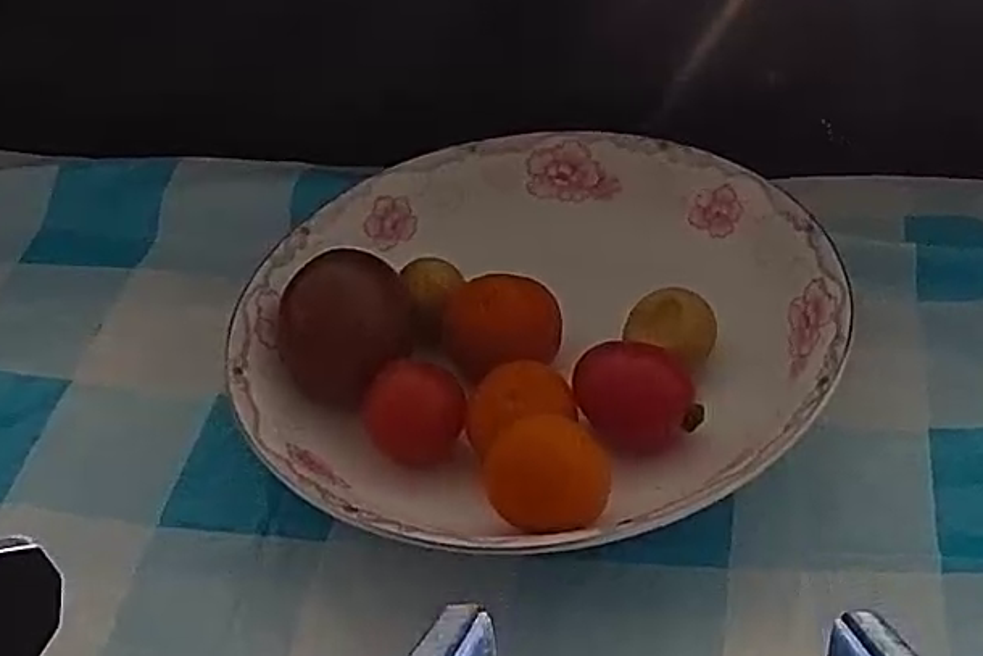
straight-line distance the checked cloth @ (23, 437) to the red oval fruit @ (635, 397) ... 197mm
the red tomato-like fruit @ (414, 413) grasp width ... 28mm
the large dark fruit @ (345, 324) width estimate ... 42mm
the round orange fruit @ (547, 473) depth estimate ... 283mm
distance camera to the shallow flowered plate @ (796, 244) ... 355mm
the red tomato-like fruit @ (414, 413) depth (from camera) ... 308mm
